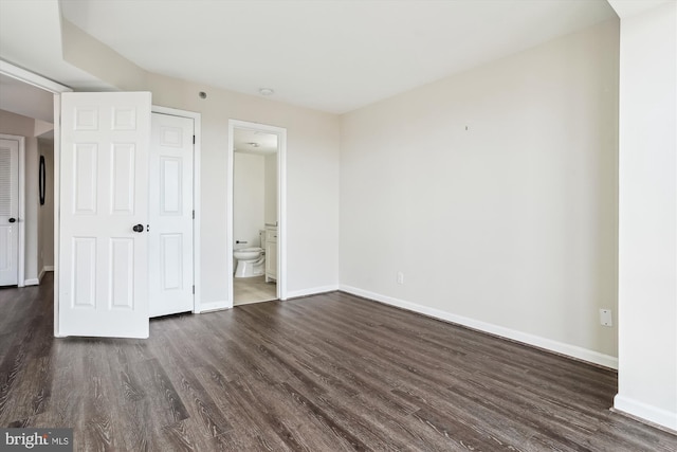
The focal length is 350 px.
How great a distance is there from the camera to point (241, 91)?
4.01m

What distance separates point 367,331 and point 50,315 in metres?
3.28

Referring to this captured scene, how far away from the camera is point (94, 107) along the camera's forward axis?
297cm

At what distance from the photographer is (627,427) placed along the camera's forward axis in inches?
71.1

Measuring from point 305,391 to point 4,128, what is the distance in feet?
18.9

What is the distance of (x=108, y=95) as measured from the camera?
297cm

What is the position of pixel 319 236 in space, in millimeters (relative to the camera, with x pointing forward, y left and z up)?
(4816, 252, -144)

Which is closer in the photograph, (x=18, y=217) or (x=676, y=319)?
(x=676, y=319)

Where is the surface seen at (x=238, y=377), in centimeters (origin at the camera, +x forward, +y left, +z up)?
(231, 65, -99)

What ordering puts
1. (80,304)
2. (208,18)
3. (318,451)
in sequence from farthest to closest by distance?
(80,304) → (208,18) → (318,451)

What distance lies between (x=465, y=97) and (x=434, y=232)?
1.35m

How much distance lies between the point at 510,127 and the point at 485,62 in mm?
665

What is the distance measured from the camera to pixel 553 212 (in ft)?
9.13

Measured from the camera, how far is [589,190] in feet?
8.49

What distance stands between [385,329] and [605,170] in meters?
2.15

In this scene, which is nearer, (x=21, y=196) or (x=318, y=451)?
(x=318, y=451)

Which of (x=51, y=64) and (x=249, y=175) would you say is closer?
(x=51, y=64)

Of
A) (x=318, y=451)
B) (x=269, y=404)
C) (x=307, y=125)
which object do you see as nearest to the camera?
(x=318, y=451)

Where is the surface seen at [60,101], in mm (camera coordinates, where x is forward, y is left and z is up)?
(2973, 2330, 1047)

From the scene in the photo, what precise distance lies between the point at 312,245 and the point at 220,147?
169cm

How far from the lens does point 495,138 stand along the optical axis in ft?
10.4

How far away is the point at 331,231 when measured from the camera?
4.95m

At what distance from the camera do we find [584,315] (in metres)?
2.63
